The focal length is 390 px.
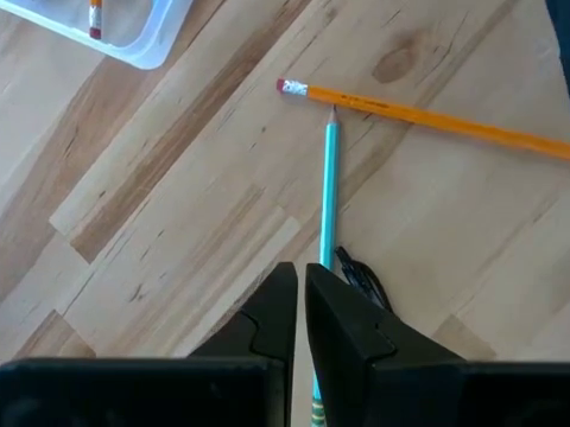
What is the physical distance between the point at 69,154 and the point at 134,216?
2.55 inches

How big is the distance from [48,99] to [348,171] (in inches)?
8.29

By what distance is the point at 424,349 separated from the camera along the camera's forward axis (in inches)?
2.44

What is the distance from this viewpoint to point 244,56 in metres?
0.239

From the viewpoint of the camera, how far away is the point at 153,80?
247 mm

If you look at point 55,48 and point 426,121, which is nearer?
point 426,121

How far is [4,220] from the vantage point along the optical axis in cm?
25.9

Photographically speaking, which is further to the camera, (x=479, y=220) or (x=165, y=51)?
(x=165, y=51)

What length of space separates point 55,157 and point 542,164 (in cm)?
29.9

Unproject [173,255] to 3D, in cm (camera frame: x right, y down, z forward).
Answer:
(-7.0, 2.7, 24.0)

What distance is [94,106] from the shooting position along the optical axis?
9.95 inches

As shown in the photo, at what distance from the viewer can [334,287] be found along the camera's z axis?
0.289 feet

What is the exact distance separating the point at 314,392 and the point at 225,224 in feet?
0.365

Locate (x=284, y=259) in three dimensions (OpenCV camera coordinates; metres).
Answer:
(-0.001, 0.027, 0.230)

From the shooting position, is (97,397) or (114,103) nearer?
(97,397)

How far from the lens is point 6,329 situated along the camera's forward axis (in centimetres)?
25.5

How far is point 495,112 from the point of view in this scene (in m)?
0.217

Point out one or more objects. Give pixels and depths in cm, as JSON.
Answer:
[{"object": "orange pencil", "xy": [445, 119], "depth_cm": 21.9}, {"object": "teal pencil", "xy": [330, 178], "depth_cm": 22.6}]
